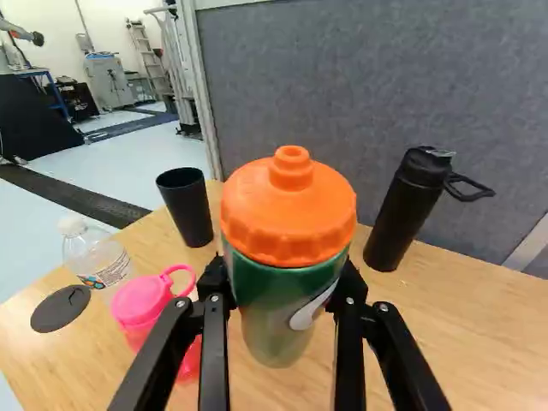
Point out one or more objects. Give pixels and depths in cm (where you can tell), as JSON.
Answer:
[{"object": "black bottle", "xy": [404, 214], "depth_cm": 34.3}, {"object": "green bottle", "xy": [288, 296]}]

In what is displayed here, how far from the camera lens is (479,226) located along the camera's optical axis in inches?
17.78

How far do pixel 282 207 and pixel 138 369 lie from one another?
0.305 ft

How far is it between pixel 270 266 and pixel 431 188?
32.5 centimetres

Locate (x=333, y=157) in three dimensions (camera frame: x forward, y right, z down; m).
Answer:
(0.525, 0.134, -0.145)

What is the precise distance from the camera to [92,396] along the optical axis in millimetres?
266

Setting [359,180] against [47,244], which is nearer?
[359,180]

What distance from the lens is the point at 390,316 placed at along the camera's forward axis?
0.113 metres

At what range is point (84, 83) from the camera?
13.310 feet

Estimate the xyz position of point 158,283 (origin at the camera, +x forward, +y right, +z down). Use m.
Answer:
(0.215, -0.130, 0.075)

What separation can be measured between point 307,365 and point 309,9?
0.634 m

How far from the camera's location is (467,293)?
1.285ft

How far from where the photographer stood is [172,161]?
2580 mm

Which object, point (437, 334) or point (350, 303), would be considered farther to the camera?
point (437, 334)

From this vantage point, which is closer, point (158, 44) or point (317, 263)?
point (317, 263)

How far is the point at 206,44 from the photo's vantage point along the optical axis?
1.729ft

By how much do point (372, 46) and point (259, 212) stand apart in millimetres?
472

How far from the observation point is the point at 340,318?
0.377 feet
